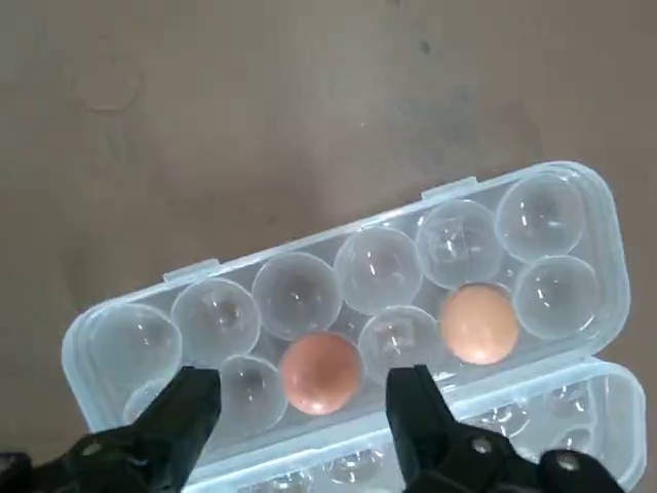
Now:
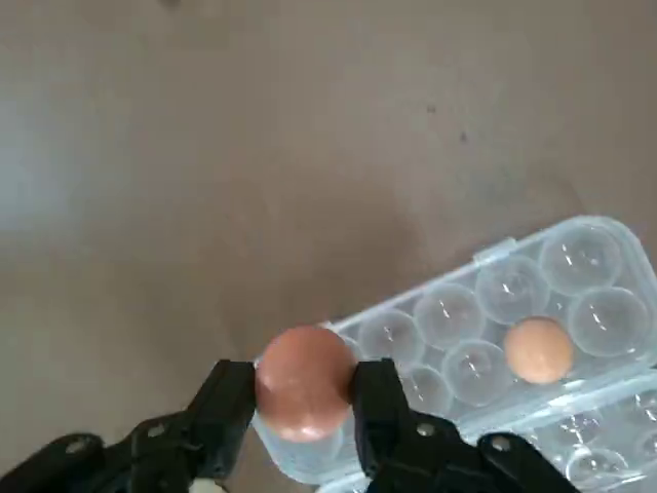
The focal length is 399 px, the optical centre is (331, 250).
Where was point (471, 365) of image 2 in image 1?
[393, 337]
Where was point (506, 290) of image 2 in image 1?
[450, 246]
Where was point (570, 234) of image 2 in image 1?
[535, 184]
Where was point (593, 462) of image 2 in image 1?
hidden
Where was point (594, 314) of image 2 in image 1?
[539, 289]
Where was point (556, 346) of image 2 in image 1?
[505, 318]
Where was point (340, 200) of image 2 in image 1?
[255, 98]
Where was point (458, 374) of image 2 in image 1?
[376, 347]
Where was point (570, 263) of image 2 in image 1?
[525, 223]
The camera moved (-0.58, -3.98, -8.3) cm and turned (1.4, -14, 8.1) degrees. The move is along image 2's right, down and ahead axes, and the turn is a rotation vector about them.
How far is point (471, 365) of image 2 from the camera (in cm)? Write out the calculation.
In image 1: (393, 337)
Lens distortion: small
Without the rotation = (393, 337) rotated by (-1.4, 14, -8.1) degrees = (513, 337)
Shift in x = 513 − 471 = 42 px
Pixels from centre = 513 − 331 = 182 px
Depth = (focal length × move right − pixels from centre × move ahead) / shift = (399 × (-0.58) − 182 × (-8.3)) / 42 = (-231.42 − (-1510.6)) / 42 = 1279.18 / 42 = 30.5 cm
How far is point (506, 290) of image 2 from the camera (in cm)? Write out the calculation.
In image 1: (450, 246)
Lens distortion: small
Without the rotation = (450, 246) rotated by (-1.4, 14, -8.1) degrees = (565, 230)
Shift in y = 230 − 290 = -60 px
Pixels from centre = 230 − 250 = -20 px
Depth = (focal length × move down − pixels from centre × move ahead) / shift = (399 × (-3.98) − (-20) × (-8.3)) / (-60) = (-1588.02 − 166) / (-60) = -1754.02 / (-60) = 29.2 cm
